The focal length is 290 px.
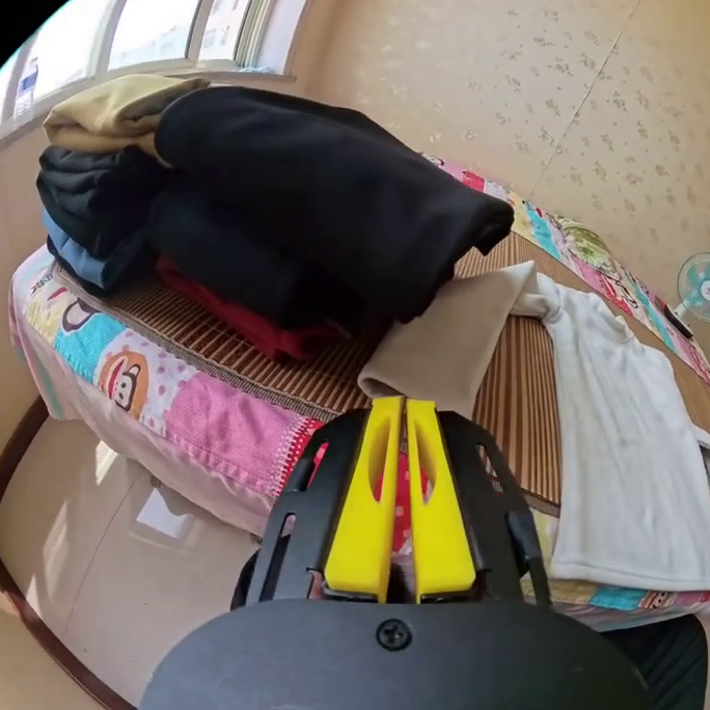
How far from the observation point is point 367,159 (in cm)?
19.2

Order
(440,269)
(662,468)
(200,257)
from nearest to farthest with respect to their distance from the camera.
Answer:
(440,269) < (200,257) < (662,468)

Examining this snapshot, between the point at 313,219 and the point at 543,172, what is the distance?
1.898 metres

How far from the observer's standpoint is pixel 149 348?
32.6 cm

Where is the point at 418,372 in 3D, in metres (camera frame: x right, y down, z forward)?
(0.073, 0.019, 0.329)

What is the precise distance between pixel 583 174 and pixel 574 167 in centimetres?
7.2

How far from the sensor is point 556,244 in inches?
44.41

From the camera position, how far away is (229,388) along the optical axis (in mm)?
314

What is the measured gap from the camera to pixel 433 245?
0.603 ft

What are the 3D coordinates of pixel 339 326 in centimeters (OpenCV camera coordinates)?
(-1.6, -3.0, 31.1)

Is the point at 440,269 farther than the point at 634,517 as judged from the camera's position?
No

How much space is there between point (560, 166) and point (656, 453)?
1727 mm

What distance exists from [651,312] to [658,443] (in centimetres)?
119.3

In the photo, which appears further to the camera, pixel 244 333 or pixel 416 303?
pixel 244 333

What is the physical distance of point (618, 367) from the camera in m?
0.493

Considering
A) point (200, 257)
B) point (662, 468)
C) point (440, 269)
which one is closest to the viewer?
point (440, 269)

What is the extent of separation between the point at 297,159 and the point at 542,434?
0.412 m

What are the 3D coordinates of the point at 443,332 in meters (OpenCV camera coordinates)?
(0.121, -0.033, 0.394)

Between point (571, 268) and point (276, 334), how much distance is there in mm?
1203

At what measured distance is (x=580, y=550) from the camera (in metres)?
0.227

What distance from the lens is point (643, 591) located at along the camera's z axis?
0.629 ft

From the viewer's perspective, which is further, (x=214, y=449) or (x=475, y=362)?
(x=475, y=362)

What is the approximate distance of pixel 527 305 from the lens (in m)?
0.518
